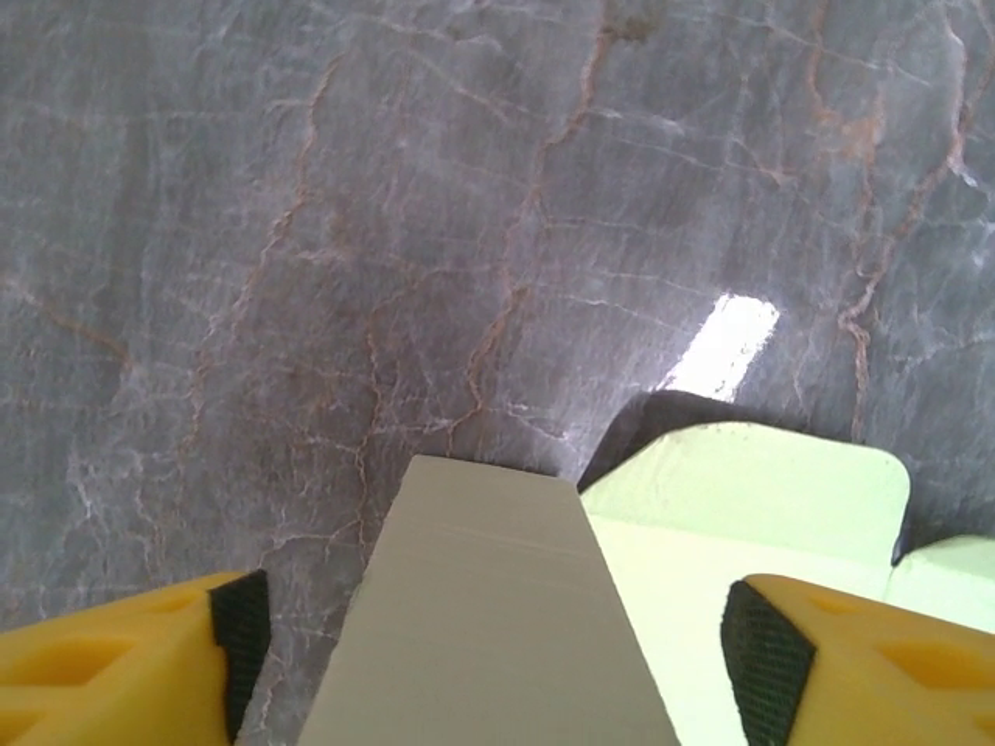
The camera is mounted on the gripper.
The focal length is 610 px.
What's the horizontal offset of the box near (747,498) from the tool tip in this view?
Right: 64 millimeters.
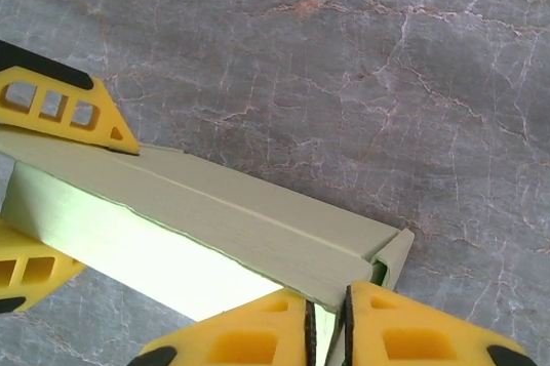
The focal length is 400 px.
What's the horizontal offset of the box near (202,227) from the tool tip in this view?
Left: 33 millimeters.
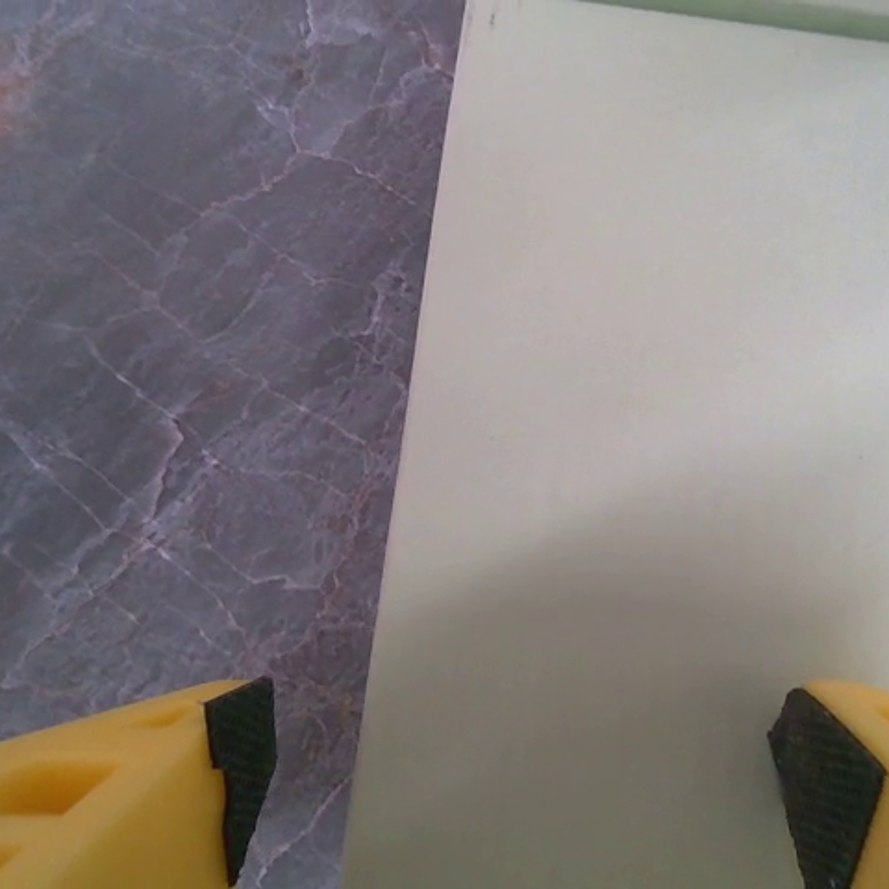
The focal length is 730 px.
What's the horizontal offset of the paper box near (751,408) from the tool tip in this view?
Right: 29 millimeters.
